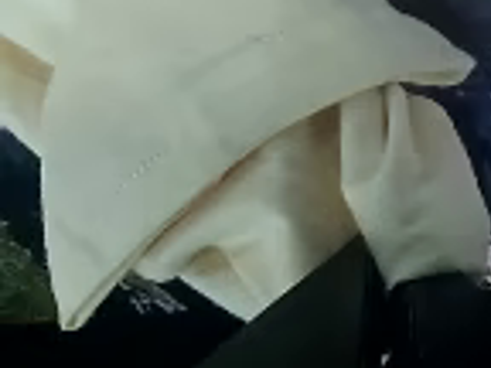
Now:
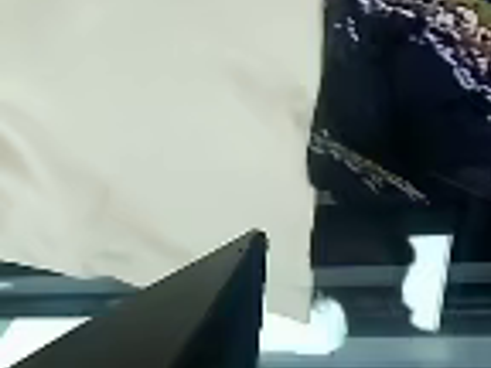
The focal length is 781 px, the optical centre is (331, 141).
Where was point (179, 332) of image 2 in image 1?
on the gripper
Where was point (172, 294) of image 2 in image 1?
on the gripper
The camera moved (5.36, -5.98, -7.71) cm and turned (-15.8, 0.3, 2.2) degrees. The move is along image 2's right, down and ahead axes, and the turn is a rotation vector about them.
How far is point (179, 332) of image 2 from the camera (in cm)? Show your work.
In image 1: it moves with the camera, so can't triangulate
Estimated depth ≈ 11.9 cm
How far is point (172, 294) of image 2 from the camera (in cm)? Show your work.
In image 1: it moves with the camera, so can't triangulate
Estimated depth ≈ 13.0 cm
